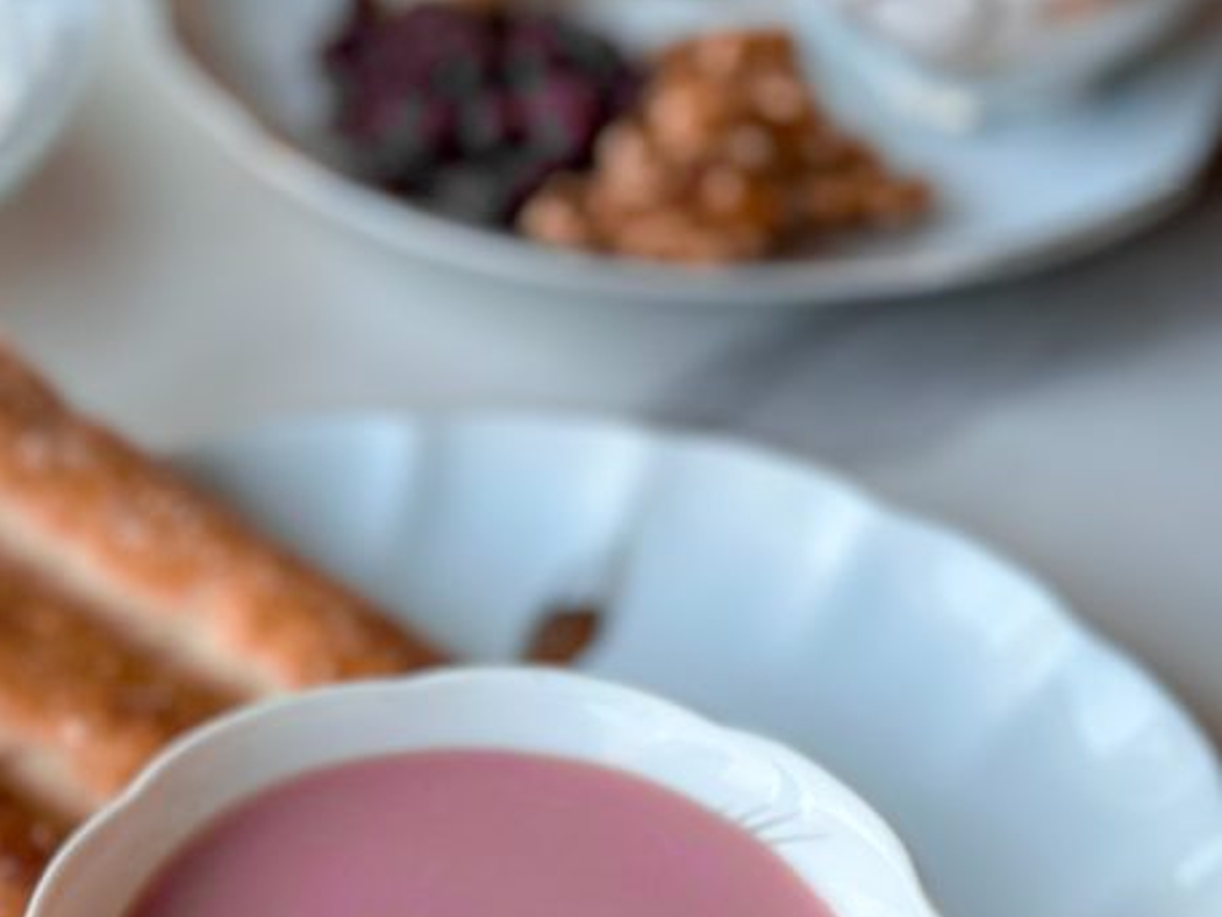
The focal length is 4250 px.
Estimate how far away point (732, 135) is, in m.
0.626
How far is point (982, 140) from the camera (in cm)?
65.3
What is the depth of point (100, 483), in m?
0.545
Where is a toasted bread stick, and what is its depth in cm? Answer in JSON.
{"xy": [111, 521], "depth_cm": 54.1}
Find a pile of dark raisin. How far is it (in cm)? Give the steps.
Position in the image: (467, 100)
Edge pixels: (330, 95), (628, 105)
Size in pixels = √((628 - 330)² + (105 - 95)²) = 298 px
Real size ≈ 4.5 cm
Distance = focal length · real size / size in pixels = 4250 · 4.5 / 298 = 64.2 cm
